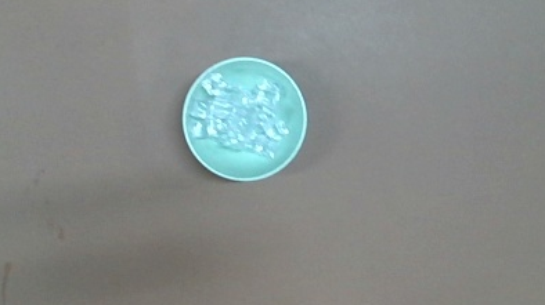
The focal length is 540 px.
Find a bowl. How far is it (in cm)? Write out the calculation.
Pixel: (242, 72)
Opposite edges: (181, 118), (306, 118)
Span in pixels = 306 − 181 = 125 px
Actual span ≈ 13.9 cm
Distance = focal length × actual span / span in pixels = 540 × 13.9 / 125 = 60.0 cm
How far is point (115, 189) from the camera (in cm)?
64.1
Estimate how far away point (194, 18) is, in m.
0.620
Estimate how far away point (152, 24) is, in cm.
62.0
